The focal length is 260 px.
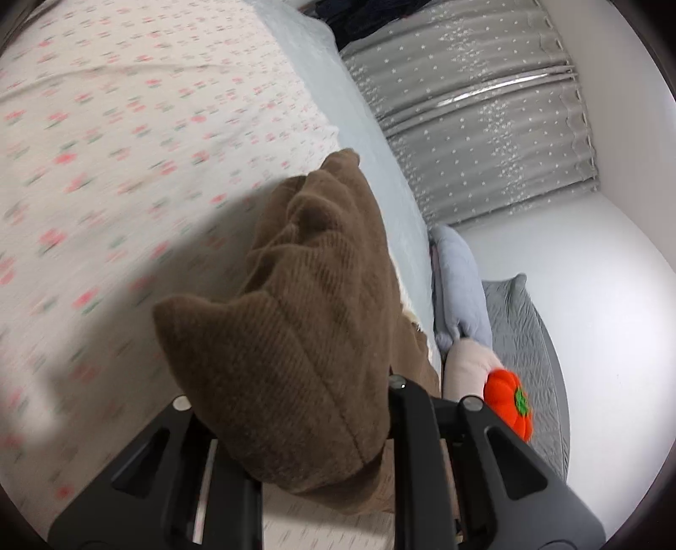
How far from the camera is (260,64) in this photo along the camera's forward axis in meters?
0.310

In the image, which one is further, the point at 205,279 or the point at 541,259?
the point at 541,259

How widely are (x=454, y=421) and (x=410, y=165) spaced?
7.798 feet

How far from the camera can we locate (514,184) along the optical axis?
1821 mm

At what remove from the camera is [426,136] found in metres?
1.875

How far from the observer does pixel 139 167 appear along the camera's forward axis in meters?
0.130

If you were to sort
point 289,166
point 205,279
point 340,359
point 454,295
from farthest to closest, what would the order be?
point 454,295 → point 289,166 → point 205,279 → point 340,359

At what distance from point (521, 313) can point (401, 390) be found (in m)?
1.625

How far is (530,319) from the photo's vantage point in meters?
1.155

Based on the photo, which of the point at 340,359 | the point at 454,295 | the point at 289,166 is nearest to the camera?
the point at 340,359

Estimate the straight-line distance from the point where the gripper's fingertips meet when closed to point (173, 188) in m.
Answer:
0.146

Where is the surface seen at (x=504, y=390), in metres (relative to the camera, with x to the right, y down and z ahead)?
(0.611, 0.400, 0.670)

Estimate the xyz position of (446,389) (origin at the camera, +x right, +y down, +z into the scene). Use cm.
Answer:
(41.9, 40.1, 77.4)

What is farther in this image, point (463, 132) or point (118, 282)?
point (463, 132)

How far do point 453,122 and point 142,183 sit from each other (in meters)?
2.331

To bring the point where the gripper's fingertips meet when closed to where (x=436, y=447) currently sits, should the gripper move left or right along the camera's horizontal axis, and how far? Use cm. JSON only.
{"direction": "right", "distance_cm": 2.7}

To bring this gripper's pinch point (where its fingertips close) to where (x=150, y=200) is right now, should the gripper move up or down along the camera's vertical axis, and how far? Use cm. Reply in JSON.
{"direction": "up", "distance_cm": 8.2}

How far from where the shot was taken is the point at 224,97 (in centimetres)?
22.1

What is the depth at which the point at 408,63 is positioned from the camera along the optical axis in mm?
1554

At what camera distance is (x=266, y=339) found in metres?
0.052

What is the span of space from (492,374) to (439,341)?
0.832ft

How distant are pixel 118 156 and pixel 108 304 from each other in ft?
0.318

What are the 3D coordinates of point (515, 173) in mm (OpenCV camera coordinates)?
(1713, -909, 1763)

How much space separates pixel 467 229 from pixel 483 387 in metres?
1.930

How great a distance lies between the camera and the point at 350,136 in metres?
0.622

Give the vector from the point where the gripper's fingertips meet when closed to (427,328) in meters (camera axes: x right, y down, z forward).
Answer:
(0.333, 0.146, 0.667)

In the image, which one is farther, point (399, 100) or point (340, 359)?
point (399, 100)
